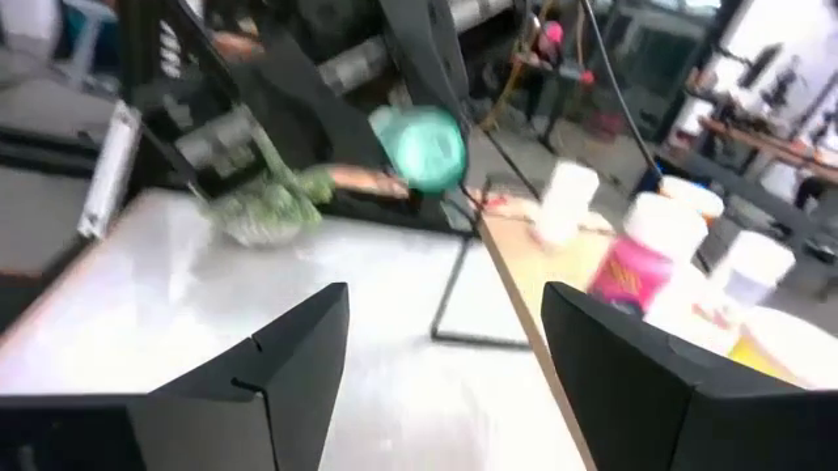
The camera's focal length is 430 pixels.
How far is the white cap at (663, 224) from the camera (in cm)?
21.8
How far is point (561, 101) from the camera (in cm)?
421.8
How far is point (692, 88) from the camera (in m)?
3.847
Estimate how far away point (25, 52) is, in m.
3.014
